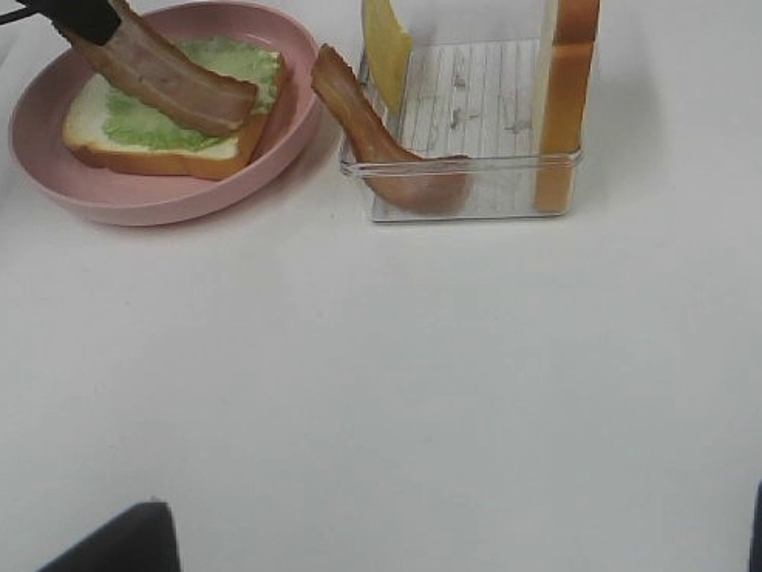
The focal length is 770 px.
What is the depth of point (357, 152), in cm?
42.1
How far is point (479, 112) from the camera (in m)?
0.505
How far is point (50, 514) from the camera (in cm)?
37.1
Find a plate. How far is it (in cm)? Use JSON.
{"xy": [107, 197], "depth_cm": 48.6}
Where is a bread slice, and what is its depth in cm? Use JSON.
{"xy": [221, 158], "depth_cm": 46.7}
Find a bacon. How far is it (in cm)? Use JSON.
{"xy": [138, 61], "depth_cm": 44.5}
